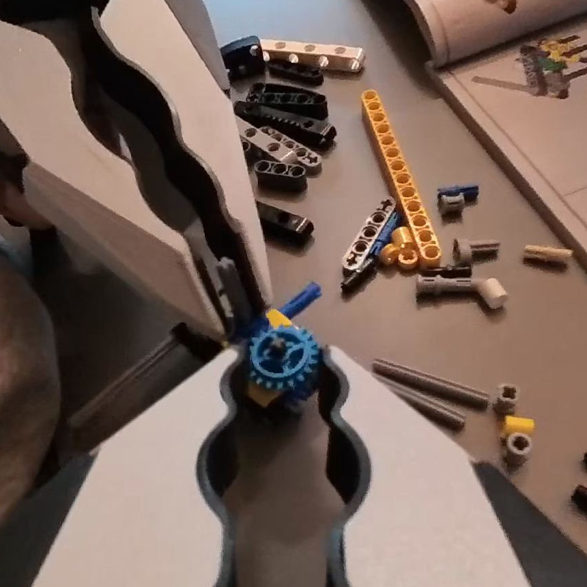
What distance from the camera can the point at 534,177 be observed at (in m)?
0.230

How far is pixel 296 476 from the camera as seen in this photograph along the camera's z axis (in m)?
0.169

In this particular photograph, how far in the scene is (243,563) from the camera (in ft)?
0.505

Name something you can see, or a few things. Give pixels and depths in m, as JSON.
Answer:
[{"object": "blue gear", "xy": [282, 359], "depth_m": 0.152}]

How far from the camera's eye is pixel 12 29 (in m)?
0.159
